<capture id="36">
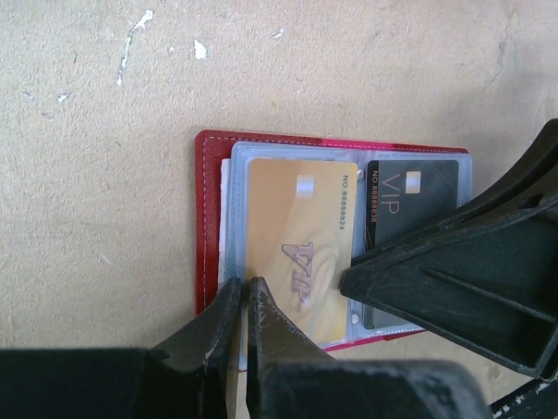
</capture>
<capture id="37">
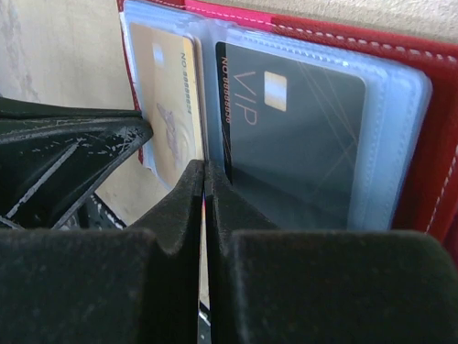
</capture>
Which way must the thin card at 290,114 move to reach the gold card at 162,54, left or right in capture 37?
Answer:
left
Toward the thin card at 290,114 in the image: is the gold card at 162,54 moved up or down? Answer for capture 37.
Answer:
down
